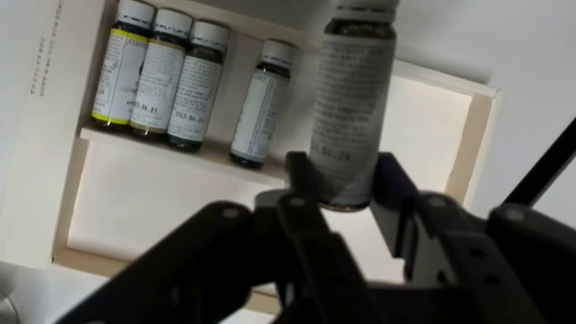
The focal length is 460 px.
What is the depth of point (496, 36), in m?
0.307
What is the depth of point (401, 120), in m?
0.301
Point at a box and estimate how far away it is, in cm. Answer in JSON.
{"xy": [150, 202], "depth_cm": 30.5}
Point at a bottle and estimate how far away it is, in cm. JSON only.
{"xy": [355, 92], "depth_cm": 15.5}
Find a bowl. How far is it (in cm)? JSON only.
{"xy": [11, 319], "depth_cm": 30.8}
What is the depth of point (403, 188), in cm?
14.1
